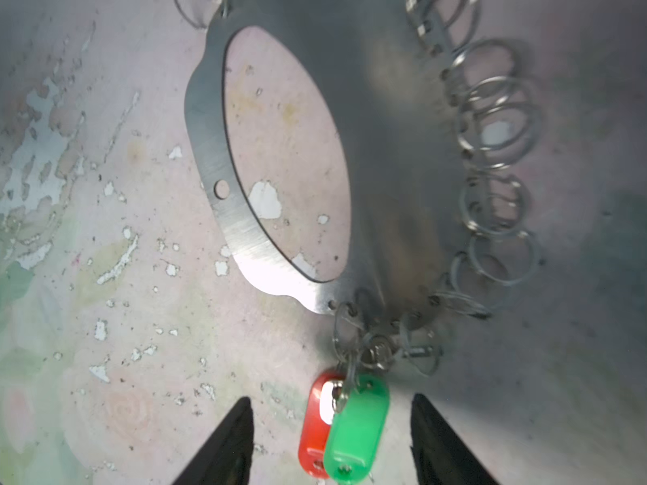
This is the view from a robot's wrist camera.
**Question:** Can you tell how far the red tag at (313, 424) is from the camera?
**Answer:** 12.2 cm

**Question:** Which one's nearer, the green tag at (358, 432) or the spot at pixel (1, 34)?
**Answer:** the green tag at (358, 432)

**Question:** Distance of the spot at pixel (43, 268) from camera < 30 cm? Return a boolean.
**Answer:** true

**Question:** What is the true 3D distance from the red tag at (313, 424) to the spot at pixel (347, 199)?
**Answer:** 9.6 cm

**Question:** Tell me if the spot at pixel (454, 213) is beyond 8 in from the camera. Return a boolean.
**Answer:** false

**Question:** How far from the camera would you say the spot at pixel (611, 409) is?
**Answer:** 9.7 cm

